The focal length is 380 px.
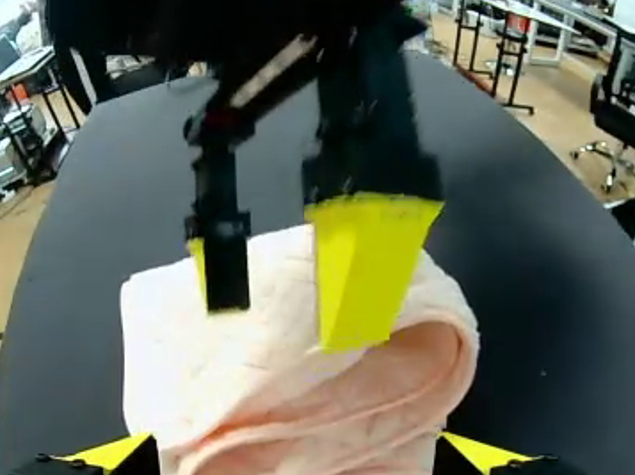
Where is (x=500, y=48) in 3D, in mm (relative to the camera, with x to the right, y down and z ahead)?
(1053, -1121, 1798)

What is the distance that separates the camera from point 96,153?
0.474 metres

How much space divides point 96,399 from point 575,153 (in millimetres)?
2360

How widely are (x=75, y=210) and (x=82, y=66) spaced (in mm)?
1672

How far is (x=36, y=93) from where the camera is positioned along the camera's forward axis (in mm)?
2339

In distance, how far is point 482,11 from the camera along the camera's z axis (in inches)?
108.10

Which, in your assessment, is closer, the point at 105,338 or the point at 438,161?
the point at 105,338

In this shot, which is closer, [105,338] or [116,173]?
[105,338]

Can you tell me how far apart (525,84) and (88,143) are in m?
3.001

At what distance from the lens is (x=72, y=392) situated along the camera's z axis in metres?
0.226

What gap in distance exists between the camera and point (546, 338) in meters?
0.252

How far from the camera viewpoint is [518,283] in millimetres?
291

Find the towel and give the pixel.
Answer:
(276, 392)

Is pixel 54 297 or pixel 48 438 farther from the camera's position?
pixel 54 297

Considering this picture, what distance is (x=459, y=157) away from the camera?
1.375 ft

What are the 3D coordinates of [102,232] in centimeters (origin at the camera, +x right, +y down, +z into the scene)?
(-22.4, -1.2, 35.1)

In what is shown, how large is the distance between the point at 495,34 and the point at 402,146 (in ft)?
12.015

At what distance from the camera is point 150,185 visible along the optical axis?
0.401 m
